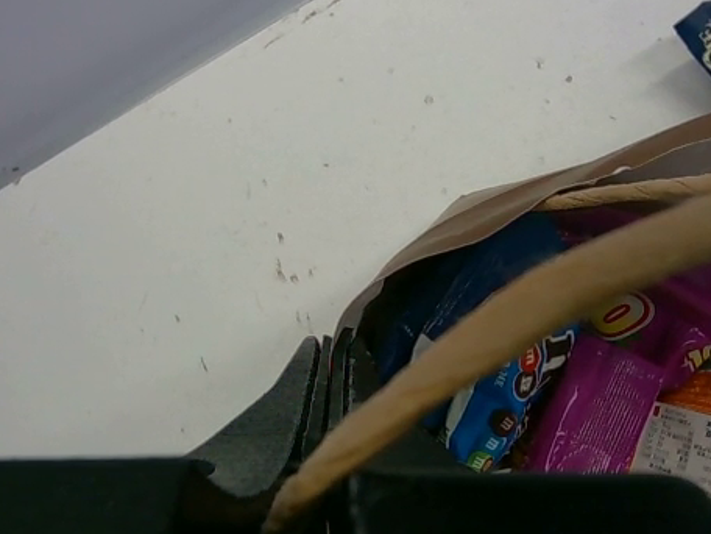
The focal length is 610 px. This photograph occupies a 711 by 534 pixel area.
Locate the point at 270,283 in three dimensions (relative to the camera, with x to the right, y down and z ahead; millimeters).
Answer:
(-67, 13, 483)

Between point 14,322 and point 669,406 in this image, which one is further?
point 14,322

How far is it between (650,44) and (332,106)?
0.252m

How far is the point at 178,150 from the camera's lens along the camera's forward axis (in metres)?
0.552

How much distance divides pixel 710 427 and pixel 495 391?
0.108m

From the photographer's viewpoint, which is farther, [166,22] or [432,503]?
[166,22]

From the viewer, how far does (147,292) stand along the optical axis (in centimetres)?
51.4

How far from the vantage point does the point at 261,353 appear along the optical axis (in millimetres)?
465

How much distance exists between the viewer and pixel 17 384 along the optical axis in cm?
52.3

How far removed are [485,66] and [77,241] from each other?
1.273ft

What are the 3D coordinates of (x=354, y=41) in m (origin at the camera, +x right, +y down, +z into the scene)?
(-0.001, -0.196, 0.533)

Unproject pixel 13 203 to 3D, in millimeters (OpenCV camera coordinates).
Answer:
(-332, -61, 591)

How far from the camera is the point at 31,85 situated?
56.6 centimetres

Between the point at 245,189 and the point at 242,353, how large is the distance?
0.460ft

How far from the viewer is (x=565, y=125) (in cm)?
45.2

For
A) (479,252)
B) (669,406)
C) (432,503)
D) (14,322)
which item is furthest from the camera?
(14,322)

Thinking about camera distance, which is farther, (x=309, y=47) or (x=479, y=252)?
(x=309, y=47)

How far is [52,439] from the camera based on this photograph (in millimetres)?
496

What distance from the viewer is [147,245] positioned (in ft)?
1.736

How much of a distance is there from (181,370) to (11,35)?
31.9 centimetres

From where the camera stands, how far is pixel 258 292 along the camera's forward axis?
48.3cm

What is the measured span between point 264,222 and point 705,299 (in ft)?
1.123

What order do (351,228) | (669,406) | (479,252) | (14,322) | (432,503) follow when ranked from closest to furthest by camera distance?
(432,503) → (479,252) → (669,406) → (351,228) → (14,322)
